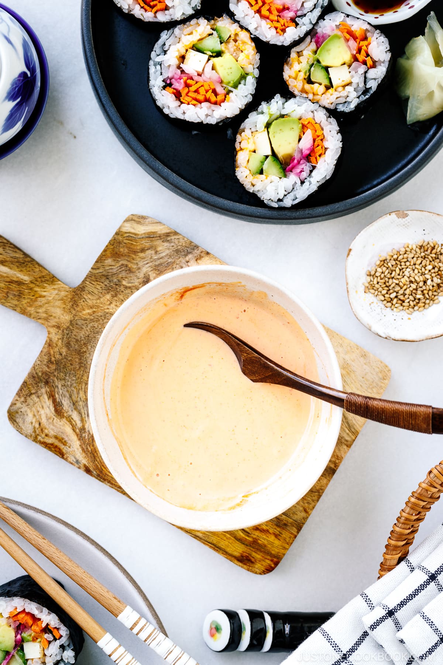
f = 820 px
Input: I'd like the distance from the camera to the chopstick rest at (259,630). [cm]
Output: 39.2cm
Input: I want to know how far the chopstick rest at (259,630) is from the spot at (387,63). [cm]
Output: 27.3cm
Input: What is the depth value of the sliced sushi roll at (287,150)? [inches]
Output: 15.2in
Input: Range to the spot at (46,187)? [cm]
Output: 40.1cm
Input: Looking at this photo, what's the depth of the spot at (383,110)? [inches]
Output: 15.4in
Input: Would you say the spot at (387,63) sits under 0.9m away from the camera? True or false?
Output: True
